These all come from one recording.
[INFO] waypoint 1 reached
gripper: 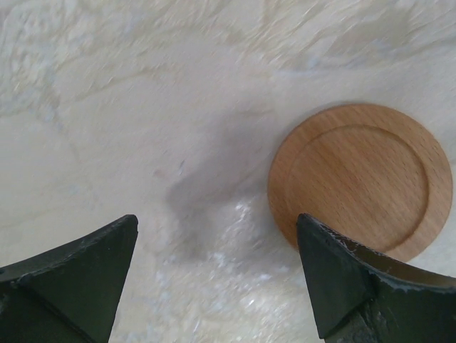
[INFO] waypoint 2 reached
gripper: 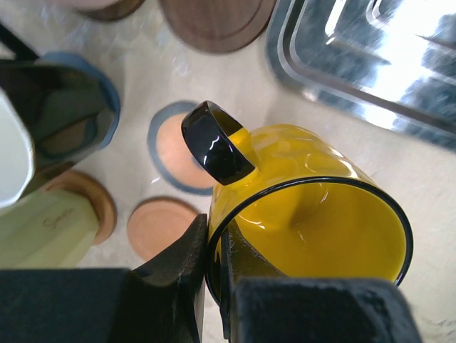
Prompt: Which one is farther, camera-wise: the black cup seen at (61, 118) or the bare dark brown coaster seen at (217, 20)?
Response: the bare dark brown coaster

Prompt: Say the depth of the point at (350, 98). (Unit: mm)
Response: about 215 mm

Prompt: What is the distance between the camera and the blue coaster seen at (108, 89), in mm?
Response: about 240 mm

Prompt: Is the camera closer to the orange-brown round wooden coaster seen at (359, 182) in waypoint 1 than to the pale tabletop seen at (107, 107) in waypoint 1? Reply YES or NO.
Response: YES

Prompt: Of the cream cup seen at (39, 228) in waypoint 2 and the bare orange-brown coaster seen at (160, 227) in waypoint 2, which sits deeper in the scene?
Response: the bare orange-brown coaster

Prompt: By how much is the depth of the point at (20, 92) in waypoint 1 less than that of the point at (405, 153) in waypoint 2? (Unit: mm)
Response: 37 mm

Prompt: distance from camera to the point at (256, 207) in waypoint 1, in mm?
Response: about 165 mm

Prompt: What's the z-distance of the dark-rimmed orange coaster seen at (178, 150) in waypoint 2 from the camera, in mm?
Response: about 259 mm

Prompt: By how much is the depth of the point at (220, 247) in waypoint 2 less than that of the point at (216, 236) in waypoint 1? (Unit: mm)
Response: 62 mm

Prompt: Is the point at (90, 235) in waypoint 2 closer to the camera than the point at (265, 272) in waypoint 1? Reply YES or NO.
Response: NO

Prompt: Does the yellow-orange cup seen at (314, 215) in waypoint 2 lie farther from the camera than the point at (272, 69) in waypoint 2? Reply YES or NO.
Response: NO

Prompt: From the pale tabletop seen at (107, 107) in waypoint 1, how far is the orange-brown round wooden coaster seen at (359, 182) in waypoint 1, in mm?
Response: about 161 mm

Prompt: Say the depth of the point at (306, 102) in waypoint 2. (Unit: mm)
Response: about 229 mm

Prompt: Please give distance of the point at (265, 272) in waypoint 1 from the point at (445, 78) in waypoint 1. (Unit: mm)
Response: about 140 mm

